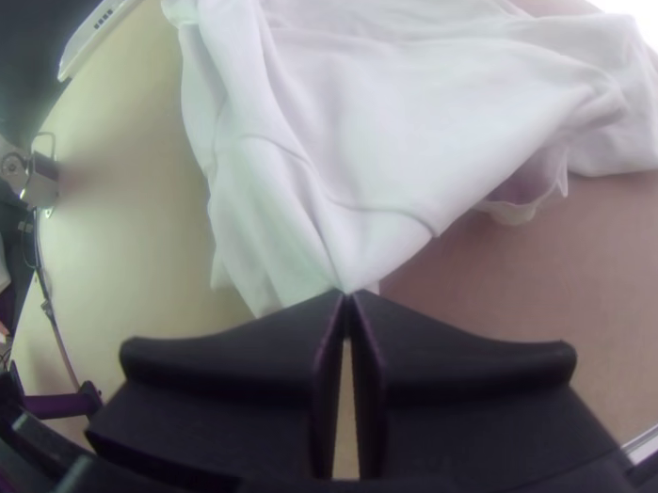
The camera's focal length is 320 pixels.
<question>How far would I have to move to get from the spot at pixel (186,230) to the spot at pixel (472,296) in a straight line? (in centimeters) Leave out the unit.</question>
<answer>23.7</answer>
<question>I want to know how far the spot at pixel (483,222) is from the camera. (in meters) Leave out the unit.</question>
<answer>0.200</answer>
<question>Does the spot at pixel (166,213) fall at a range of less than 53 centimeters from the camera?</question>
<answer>Yes.</answer>
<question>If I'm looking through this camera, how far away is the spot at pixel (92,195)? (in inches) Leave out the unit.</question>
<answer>13.1</answer>
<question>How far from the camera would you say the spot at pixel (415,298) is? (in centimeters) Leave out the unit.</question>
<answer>20.6</answer>
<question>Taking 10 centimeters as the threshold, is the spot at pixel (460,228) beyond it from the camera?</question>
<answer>Yes.</answer>
